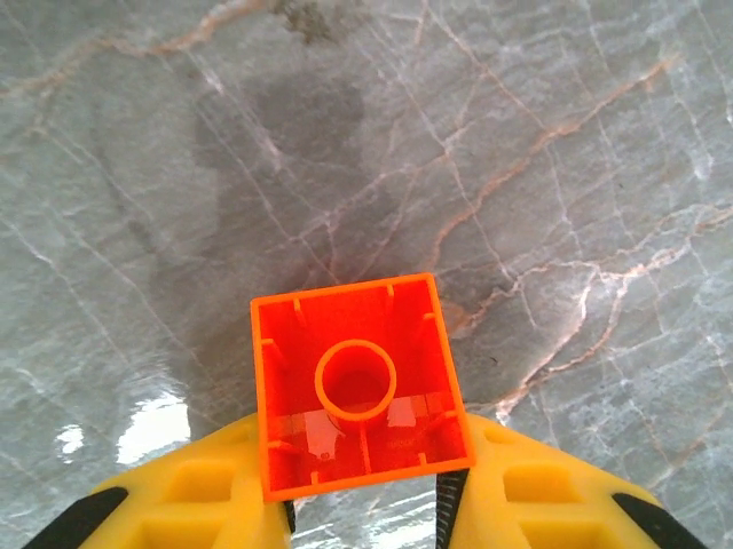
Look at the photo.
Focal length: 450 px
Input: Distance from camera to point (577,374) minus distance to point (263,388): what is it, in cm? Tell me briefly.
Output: Just about 3.7 centimetres.
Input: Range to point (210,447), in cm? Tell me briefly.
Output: Looks like 7.5 centimetres.
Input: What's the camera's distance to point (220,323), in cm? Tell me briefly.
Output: About 8.9 centimetres from the camera.
